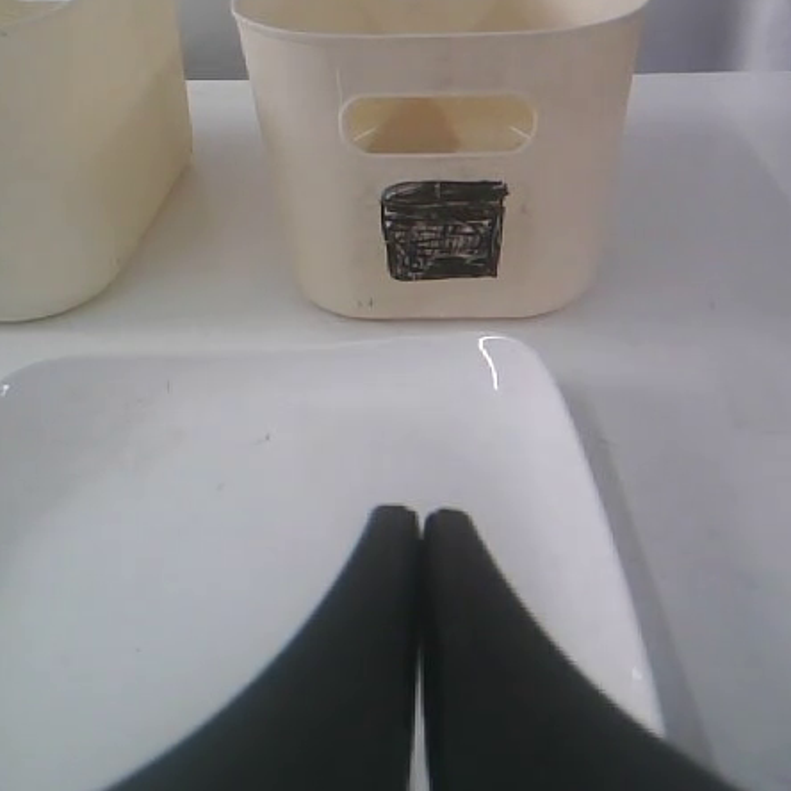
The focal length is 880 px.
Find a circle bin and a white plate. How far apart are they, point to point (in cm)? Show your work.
Circle bin: at (442, 82), depth ≈ 33.6 cm
White plate: at (138, 524), depth ≈ 34.4 cm
Difference across the image ≈ 20.8 cm
Depth difference = 34.4 − 33.6 = 0.8 cm
Straight-line distance = √(difference across the image² + depth difference²) = √(20.8² + 0.8²) = 20.8 cm
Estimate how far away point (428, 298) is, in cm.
42.8
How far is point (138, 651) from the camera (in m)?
0.298
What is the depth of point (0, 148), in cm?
39.3
